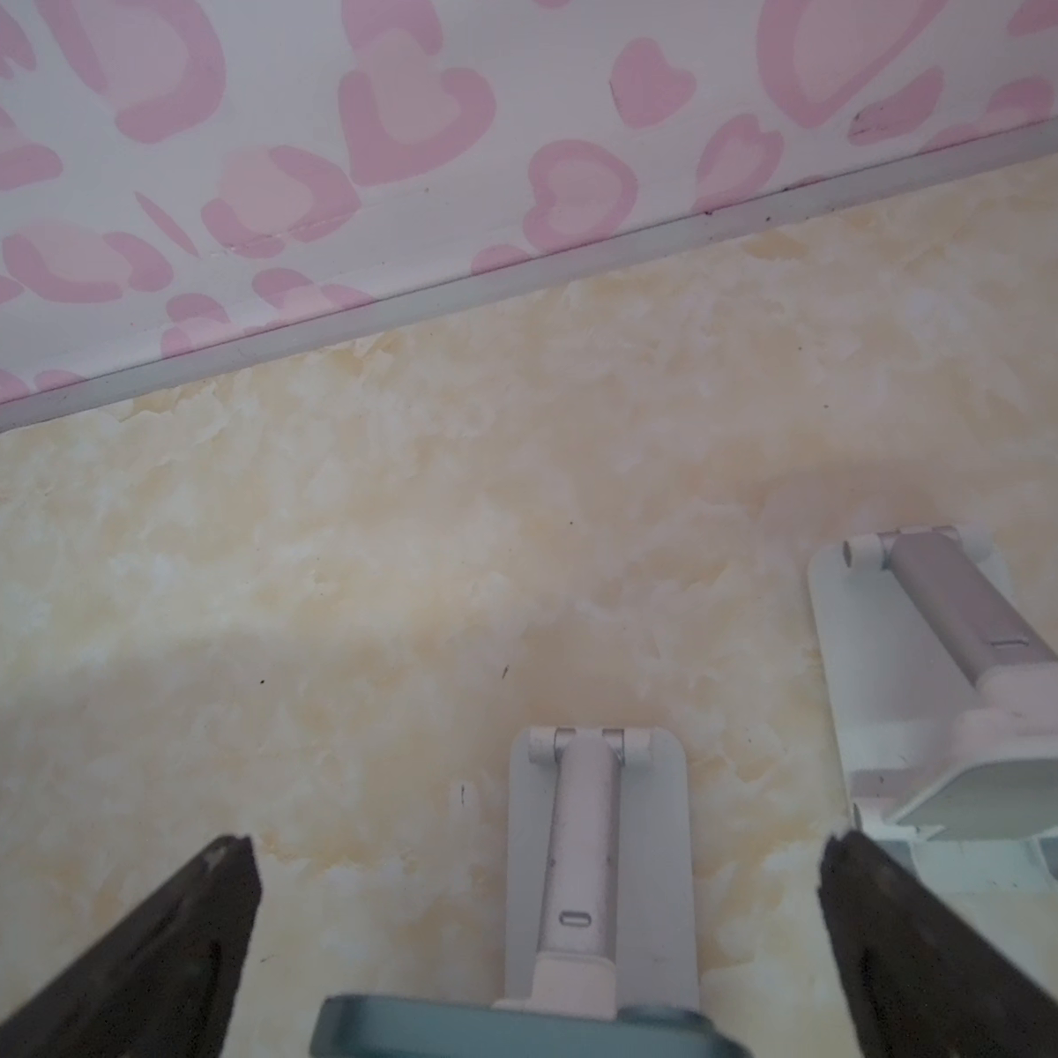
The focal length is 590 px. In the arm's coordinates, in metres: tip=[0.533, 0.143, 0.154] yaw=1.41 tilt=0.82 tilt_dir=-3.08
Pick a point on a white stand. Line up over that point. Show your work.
White stand: pixel (988, 762)
Where the gripper would land: (601, 808)
Gap right in the image ~ 0.085 m
Gap up in the image ~ 0.014 m
Image right, in the arm's axes = (cos(yaw), sin(yaw)) = (cos(1.41), sin(1.41)) = (0.160, 0.987)
Image up, in the arm's axes = (-sin(yaw), cos(yaw)) = (-0.987, 0.160)
Move = gap right * image right + gap up * image up = 0.085 * (0.160, 0.987) + 0.014 * (-0.987, 0.160) = (0.000, 0.086) m
New position = tip + move = (0.533, 0.143) + (0.000, 0.086) = (0.533, 0.229) m
Length of the move = sqrt(0.000**2 + 0.086**2) = 0.086 m
Lined up already (within 0.02 m)? 0.086 >= 0.02, so no
